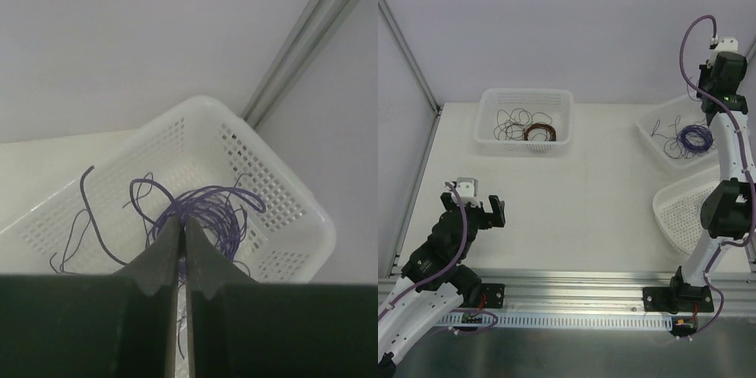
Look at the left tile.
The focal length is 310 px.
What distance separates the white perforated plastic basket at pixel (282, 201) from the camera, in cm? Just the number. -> 42.6
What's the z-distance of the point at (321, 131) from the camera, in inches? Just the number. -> 15.4
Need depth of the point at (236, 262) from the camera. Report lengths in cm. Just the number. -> 44.9
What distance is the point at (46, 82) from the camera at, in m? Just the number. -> 0.360
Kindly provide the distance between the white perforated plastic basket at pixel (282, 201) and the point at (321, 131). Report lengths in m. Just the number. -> 0.103
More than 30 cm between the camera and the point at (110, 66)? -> Yes.
